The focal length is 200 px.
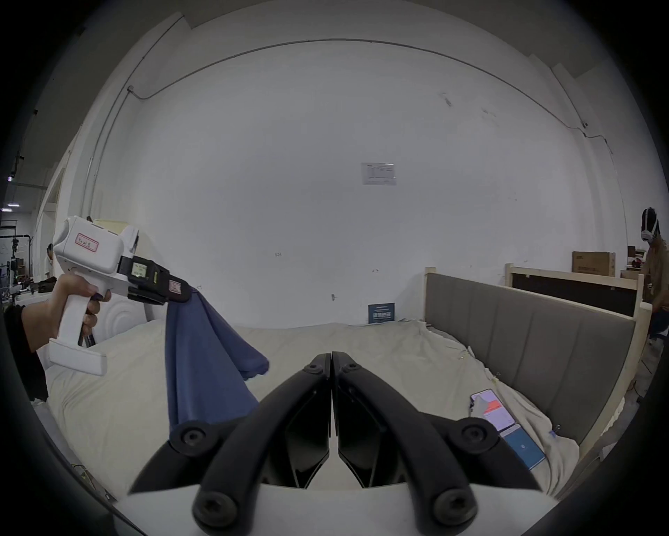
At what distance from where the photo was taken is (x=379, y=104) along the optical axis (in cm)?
114.6

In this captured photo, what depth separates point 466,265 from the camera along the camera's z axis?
1232 millimetres

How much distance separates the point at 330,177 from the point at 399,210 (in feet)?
1.628

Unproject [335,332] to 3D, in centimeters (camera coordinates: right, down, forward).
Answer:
(0.5, 35.6, 107.0)

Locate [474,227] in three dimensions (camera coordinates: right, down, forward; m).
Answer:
(1.036, -0.305, 1.212)

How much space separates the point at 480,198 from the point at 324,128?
1275mm

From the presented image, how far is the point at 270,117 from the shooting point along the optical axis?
3.783 ft

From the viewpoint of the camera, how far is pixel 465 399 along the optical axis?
0.412m

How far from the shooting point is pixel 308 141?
1.172 m

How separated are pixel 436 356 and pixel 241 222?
1332 mm

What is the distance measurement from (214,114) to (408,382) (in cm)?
219.9

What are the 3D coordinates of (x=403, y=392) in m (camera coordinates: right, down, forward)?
(0.214, 0.383, 0.515)

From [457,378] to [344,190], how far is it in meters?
1.158

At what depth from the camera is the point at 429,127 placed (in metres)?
1.158

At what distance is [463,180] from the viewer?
1188mm

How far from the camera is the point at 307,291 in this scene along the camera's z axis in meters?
1.238

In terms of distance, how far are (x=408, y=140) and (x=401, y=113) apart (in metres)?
0.263

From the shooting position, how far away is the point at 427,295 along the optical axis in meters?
1.121
